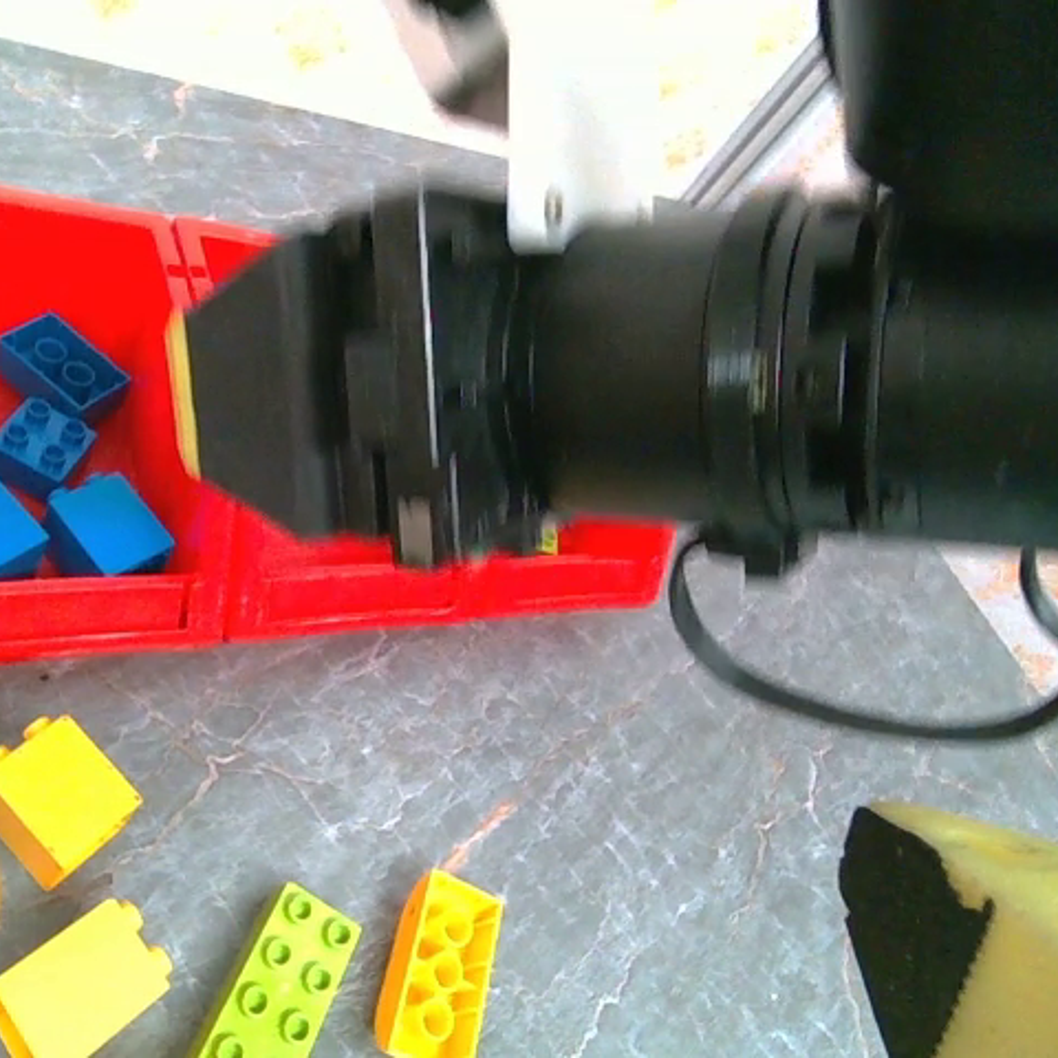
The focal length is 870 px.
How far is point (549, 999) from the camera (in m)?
0.342
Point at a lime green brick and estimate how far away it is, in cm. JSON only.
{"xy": [276, 997], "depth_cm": 27.9}
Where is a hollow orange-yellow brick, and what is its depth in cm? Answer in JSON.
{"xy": [51, 794], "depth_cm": 26.8}
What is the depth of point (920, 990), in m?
0.079
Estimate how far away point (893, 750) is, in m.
0.538
